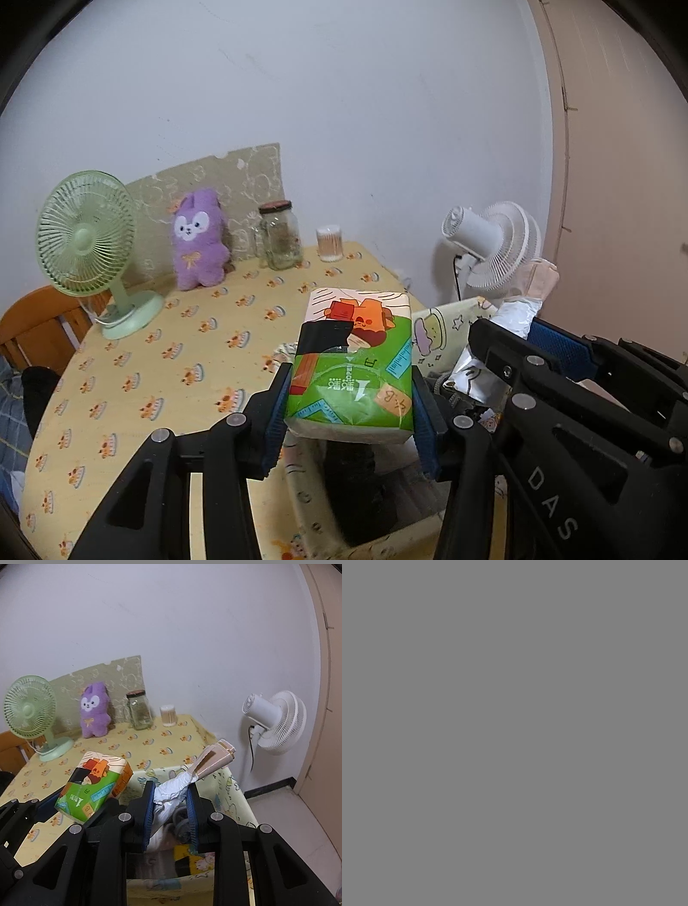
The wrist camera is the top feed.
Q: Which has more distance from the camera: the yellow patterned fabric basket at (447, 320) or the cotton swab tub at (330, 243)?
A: The cotton swab tub.
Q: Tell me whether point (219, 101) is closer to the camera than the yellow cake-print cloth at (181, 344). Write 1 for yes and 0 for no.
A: 0
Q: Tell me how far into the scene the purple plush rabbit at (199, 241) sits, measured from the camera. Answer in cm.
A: 49.0 cm or so.
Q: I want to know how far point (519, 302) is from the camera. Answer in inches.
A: It's roughly 4.6 in from the lens.
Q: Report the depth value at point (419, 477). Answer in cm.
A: It's 15.6 cm away.
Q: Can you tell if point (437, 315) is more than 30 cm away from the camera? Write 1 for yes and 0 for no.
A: 0
